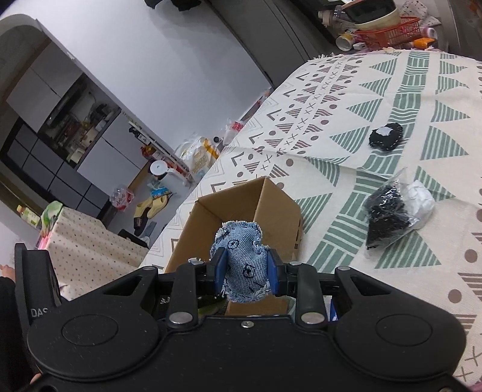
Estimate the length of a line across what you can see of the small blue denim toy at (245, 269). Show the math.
True size ≈ 5.5 cm
Opposite edges: (230, 220), (255, 301)
Apparent size = √((255 − 230)² + (301 − 220)²) = 85 px
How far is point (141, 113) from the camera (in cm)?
117.7
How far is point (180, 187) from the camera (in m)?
1.515
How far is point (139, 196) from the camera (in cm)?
213.4
